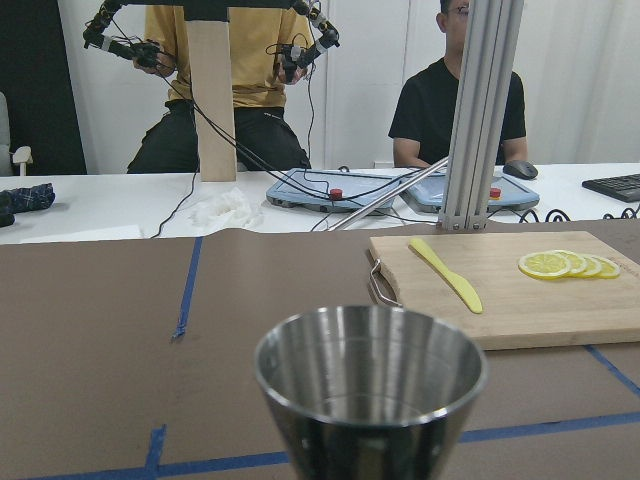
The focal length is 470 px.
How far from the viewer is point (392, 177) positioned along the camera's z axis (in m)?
1.196

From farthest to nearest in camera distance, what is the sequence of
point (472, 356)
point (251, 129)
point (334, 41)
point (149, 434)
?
point (251, 129) → point (334, 41) → point (149, 434) → point (472, 356)

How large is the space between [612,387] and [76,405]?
454 millimetres

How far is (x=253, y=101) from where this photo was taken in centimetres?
159.8

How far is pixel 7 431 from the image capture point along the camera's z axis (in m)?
0.349

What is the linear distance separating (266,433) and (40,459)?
0.160 m

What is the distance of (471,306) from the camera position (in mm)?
486

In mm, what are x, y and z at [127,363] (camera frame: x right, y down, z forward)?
(-176, 110, 423)

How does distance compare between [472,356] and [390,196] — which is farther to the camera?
[390,196]

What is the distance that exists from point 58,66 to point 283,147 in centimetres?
129.6

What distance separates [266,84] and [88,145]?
123.3 centimetres

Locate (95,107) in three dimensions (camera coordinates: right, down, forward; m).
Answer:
(-1.107, -0.665, 2.283)

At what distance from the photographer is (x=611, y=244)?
2.247 feet

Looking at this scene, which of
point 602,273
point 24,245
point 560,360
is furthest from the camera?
point 24,245

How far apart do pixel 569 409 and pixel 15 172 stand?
2.363 m

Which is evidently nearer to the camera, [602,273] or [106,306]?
[106,306]

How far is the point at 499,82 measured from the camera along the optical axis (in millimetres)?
622

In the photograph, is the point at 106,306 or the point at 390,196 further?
the point at 390,196

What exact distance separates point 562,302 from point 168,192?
37.09 inches

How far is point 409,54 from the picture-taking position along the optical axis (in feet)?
8.076

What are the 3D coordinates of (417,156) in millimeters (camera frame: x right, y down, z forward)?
(350, -312, 1683)

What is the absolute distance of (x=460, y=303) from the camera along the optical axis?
1.617 feet

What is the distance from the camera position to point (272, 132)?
152.7 cm
